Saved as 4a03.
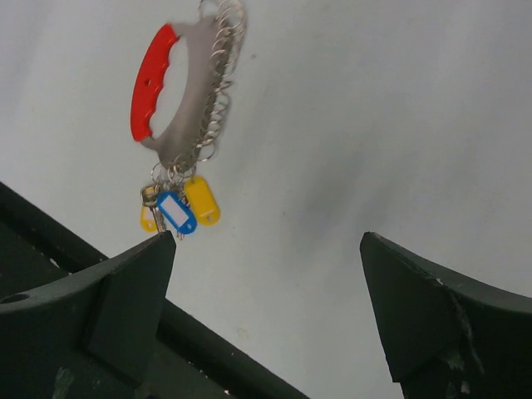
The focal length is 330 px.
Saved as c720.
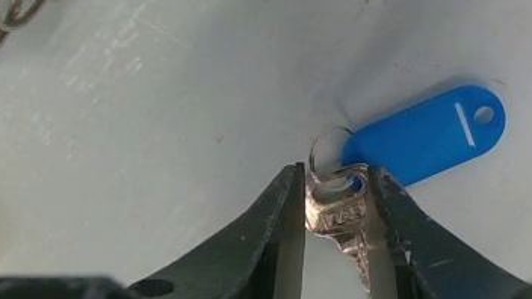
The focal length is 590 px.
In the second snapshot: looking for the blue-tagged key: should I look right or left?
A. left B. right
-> B
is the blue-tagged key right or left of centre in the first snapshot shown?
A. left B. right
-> A
